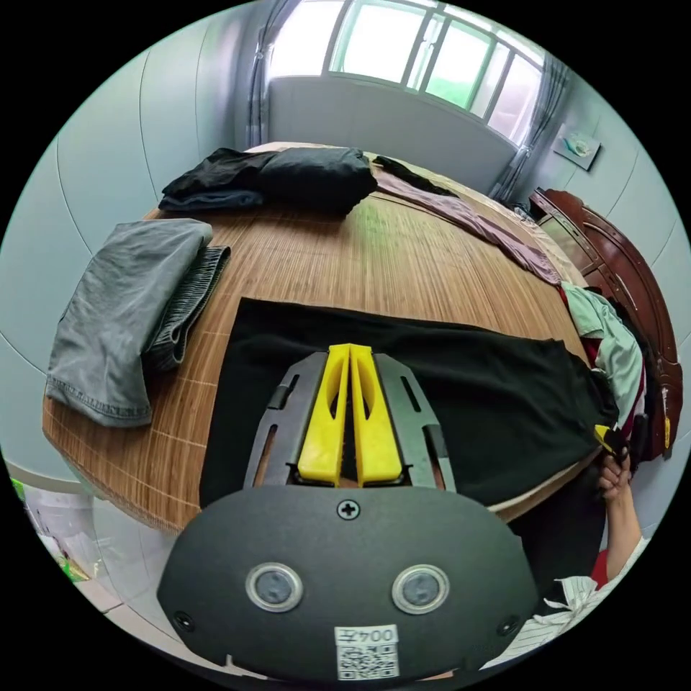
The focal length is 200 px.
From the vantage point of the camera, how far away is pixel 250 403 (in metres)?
0.221

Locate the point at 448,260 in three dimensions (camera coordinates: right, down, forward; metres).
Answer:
(0.260, -0.236, 0.456)

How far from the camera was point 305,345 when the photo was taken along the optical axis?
0.870ft

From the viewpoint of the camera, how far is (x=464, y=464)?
0.226 metres

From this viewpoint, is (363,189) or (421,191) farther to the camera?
(421,191)

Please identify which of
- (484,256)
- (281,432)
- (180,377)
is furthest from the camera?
(484,256)

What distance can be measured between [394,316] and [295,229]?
0.304 meters

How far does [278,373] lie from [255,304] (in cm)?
11.4

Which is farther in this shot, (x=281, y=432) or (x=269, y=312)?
(x=269, y=312)

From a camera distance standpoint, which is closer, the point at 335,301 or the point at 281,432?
the point at 281,432

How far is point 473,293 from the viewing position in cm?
41.5

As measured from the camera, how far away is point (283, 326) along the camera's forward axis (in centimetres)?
27.0

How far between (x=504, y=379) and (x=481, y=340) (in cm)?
8.5

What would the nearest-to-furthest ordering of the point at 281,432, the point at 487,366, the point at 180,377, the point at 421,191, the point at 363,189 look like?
the point at 281,432 < the point at 180,377 < the point at 487,366 < the point at 363,189 < the point at 421,191

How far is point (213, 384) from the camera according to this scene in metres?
0.226

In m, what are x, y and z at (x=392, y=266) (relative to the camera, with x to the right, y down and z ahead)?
(0.092, -0.178, 0.394)

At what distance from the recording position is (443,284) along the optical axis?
402mm

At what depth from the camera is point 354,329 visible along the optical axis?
29.1cm

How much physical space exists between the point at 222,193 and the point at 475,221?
2.869 feet

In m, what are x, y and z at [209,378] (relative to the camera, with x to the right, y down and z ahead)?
(-0.181, 0.034, 0.229)

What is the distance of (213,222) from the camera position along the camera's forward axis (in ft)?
1.245

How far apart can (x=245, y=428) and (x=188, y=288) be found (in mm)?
229

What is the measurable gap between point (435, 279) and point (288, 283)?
0.306 metres
